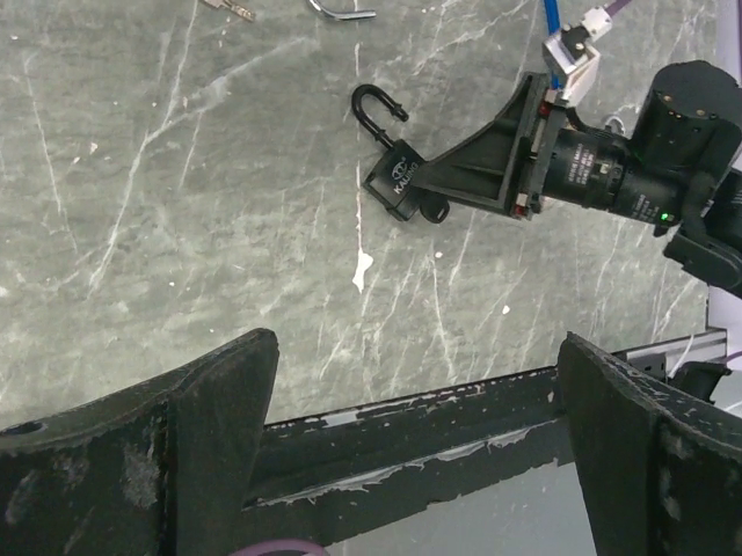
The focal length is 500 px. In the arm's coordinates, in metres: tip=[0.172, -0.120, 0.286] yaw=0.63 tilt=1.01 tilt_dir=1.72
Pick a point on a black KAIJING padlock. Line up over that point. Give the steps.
Black KAIJING padlock: at (402, 197)
Spot straight below the gripper: (212, 290)
Offset right in the image ≈ 0.153 m
Offset up in the image ≈ 0.079 m
Image right, in the arm's axes = (cos(yaw), sin(yaw)) = (cos(0.63), sin(0.63)) = (0.808, 0.589)
Image up, in the arm's axes = (-sin(yaw), cos(yaw)) = (-0.589, 0.808)
Move = offset right × image right + offset up × image up = 0.153 × (0.808, 0.589) + 0.079 × (-0.589, 0.808) = (0.077, 0.154) m
New position = tip + move = (0.172, -0.120) + (0.077, 0.154) = (0.249, 0.034) m
Distance to move = √(0.077² + 0.154²) = 0.172 m
Lined up already (within 0.02 m)? 0.172 ≥ 0.02, so no
